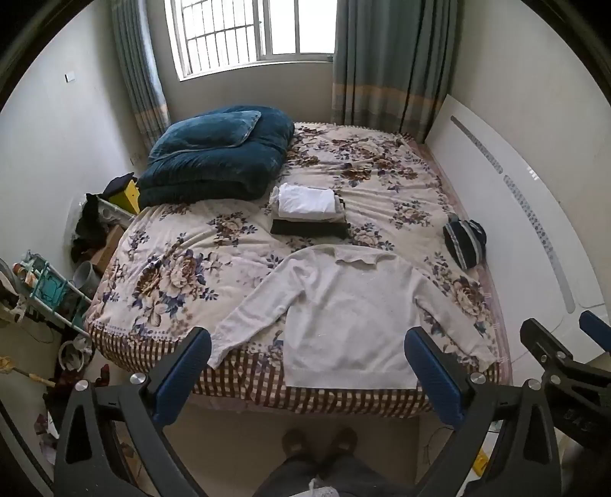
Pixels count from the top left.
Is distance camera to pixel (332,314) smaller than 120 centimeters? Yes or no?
yes
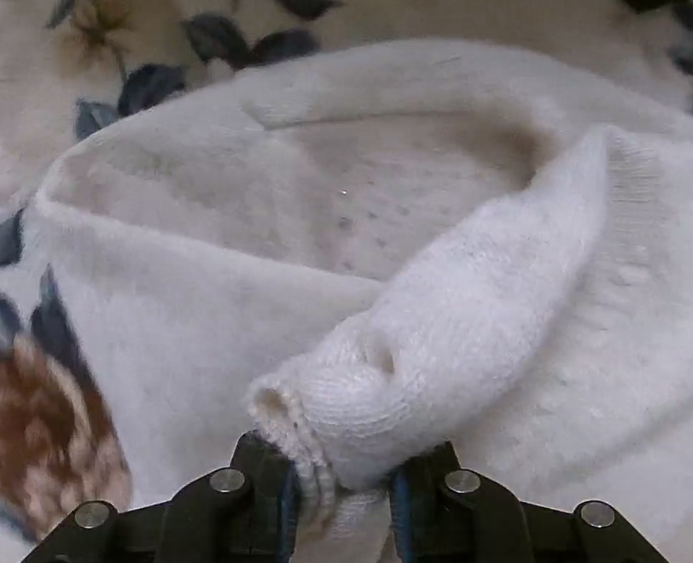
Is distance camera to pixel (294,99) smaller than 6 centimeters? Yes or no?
no
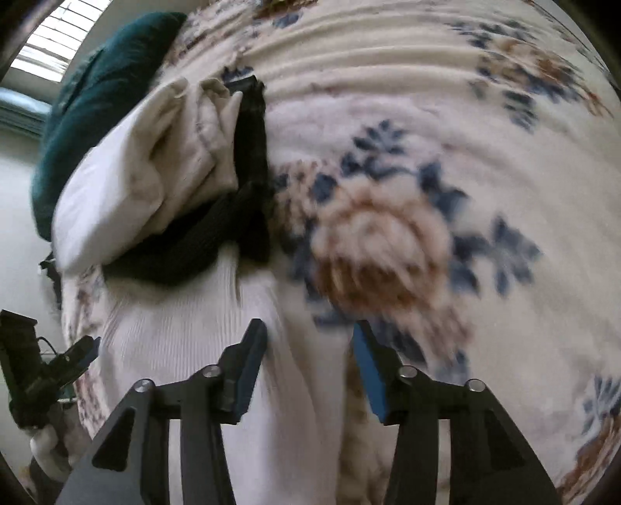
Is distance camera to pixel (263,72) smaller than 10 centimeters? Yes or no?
no
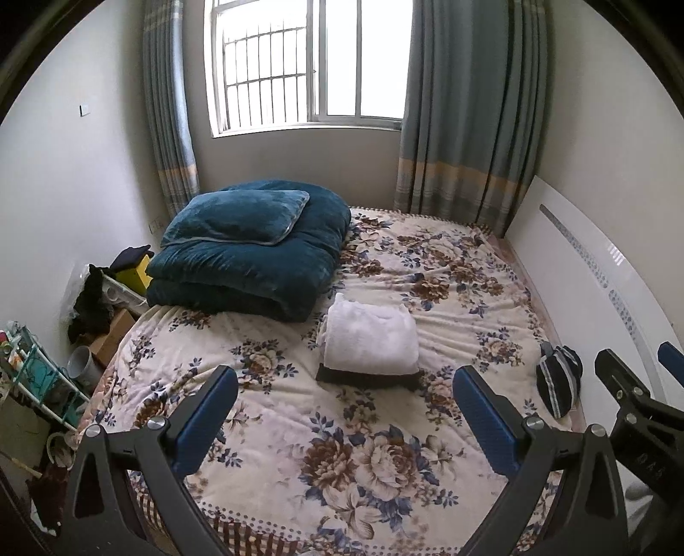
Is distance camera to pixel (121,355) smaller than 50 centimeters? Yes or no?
no
